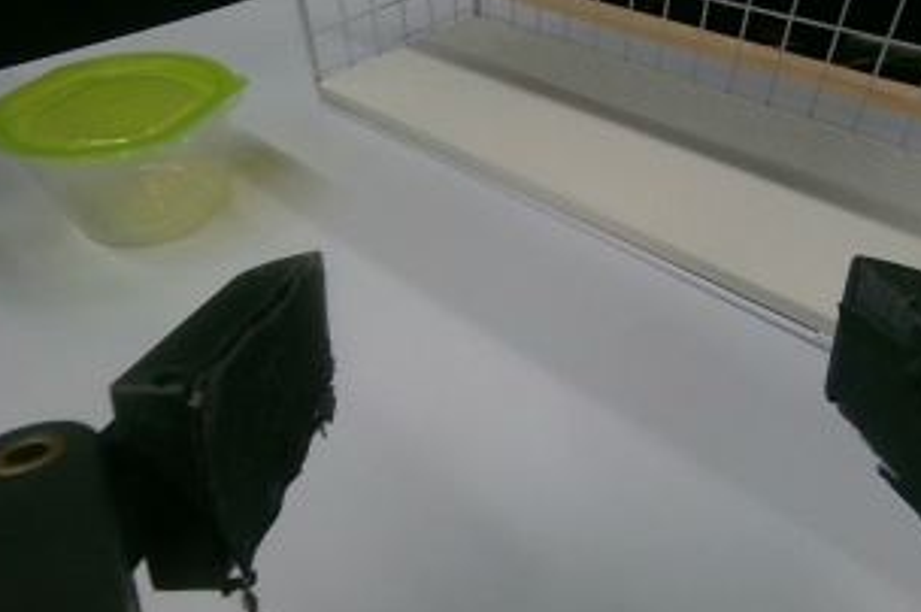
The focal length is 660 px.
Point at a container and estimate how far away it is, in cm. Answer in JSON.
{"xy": [137, 171], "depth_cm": 29.3}
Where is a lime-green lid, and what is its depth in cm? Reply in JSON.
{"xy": [110, 104], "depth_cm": 32.0}
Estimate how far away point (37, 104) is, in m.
0.306
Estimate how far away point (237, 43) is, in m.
0.510
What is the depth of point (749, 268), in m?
0.284
